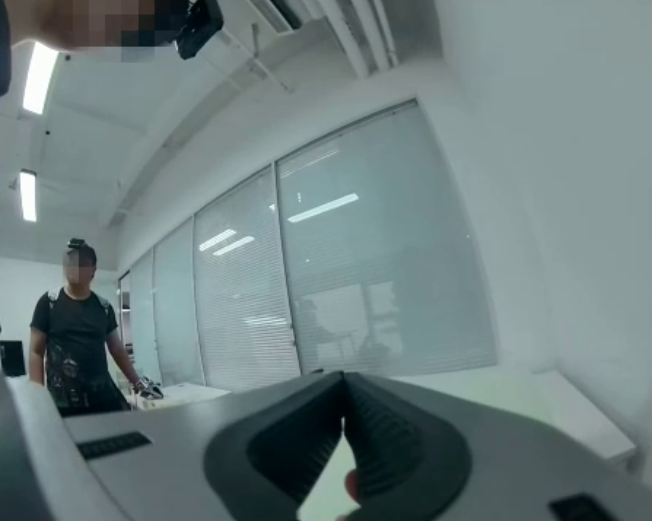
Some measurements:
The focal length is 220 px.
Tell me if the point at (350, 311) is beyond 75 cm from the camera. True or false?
true
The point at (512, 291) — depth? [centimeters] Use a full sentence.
The distance between the lens and the point at (512, 291) is 74.7 cm.
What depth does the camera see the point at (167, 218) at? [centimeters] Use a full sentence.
Looking through the camera, the point at (167, 218) is about 225.6 cm away.
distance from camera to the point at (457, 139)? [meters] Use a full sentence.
The point at (457, 139) lies at roughly 0.925 m from the camera.
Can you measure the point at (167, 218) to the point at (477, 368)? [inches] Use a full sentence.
The direct distance between the point at (167, 218) and the point at (477, 368) works out to 120.6 in.
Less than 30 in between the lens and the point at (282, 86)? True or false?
false
